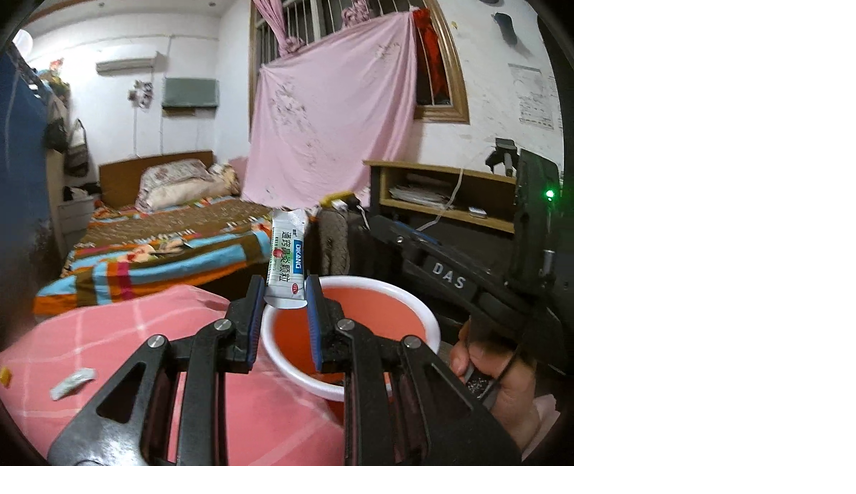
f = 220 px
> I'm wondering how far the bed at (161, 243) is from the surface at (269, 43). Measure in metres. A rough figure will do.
Approx. 1.92 metres.
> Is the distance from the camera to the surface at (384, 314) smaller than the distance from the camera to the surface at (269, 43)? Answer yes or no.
Yes.
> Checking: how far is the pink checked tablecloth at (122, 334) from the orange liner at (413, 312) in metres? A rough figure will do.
Approx. 0.44 metres.
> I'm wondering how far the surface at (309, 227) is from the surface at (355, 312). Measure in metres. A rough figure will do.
Approx. 0.56 metres.
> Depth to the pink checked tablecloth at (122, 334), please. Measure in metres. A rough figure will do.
Approx. 0.19 metres.
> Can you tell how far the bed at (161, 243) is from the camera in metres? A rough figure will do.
Approx. 0.86 metres.
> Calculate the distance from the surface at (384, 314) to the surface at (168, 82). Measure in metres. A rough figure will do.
Approx. 2.92 metres.
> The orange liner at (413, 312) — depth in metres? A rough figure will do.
Approx. 0.32 metres.
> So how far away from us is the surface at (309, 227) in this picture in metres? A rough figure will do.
Approx. 0.93 metres.
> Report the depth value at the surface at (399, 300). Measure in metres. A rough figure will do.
Approx. 0.36 metres.
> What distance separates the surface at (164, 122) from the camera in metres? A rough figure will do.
Approx. 2.13 metres.
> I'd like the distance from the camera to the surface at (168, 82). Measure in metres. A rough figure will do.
Approx. 1.93 metres.
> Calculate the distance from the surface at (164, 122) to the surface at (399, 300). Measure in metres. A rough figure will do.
Approx. 2.78 metres.
